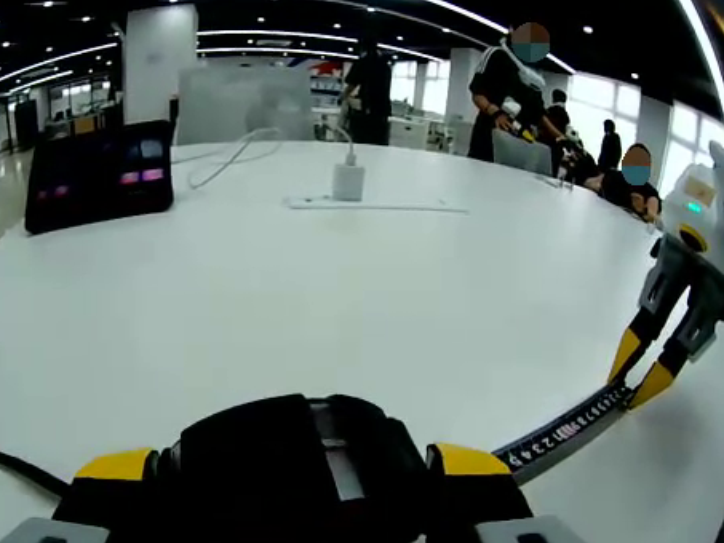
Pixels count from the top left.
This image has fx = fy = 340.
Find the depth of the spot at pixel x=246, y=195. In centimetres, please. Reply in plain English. The estimated depth of the spot at pixel x=246, y=195 from the camera is 48 centimetres.
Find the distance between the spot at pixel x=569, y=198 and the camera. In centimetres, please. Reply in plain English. The z-distance from the camera to the spot at pixel x=569, y=198 is 100 centimetres.
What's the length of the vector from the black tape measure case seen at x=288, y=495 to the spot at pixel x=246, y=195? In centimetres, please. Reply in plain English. The spot at pixel x=246, y=195 lies at a distance from the black tape measure case seen at x=288, y=495 of about 48 centimetres.
